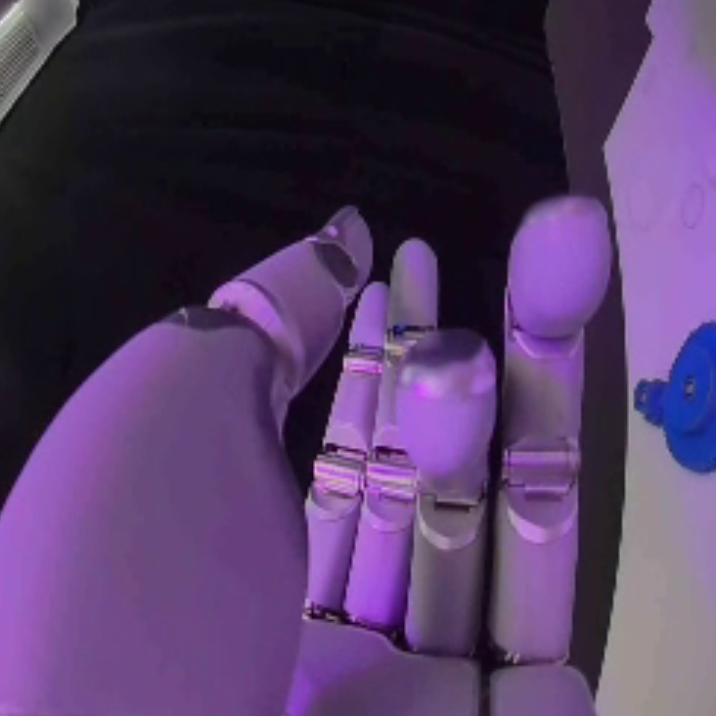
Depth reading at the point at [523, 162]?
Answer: 0.871 meters or so.
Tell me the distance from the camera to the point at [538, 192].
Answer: Maybe 0.843 meters.
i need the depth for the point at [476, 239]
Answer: Looks like 0.792 meters.
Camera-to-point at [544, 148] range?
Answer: 0.896 meters from the camera.
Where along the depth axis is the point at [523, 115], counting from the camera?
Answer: I'd estimate 0.926 meters.
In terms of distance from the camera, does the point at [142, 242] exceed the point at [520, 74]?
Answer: Nope.
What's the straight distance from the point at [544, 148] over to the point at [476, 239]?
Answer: 0.325 meters or so.
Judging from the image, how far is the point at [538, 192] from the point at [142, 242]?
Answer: ~0.869 meters
